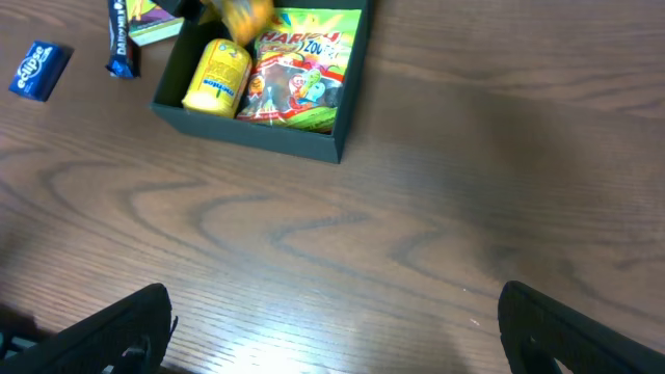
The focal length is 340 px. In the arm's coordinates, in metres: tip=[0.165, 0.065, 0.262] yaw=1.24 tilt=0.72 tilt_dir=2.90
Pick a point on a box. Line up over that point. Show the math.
Box: pixel (315, 145)
Where the gripper would land: (351, 291)
Offset right in the picture ≈ -0.034 m
Offset up in the picture ≈ 0.146 m
Picture right, in the arm's axes = (cos(yaw), sin(yaw)) = (cos(1.24), sin(1.24)) = (0.325, 0.946)
Picture up, in the arm's axes = (-sin(yaw), cos(yaw)) = (-0.946, 0.325)
Move = offset right * picture right + offset up * picture up = -0.034 * (0.325, 0.946) + 0.146 * (-0.946, 0.325) = (-0.149, 0.015) m
New position = tip + move = (0.165, 0.065) + (-0.149, 0.015) = (0.016, 0.080) m
Length of the move = sqrt((-0.149)^2 + 0.015^2) = 0.150 m
Lined up to begin with (within 0.02 m)? 0.150 >= 0.02, so no
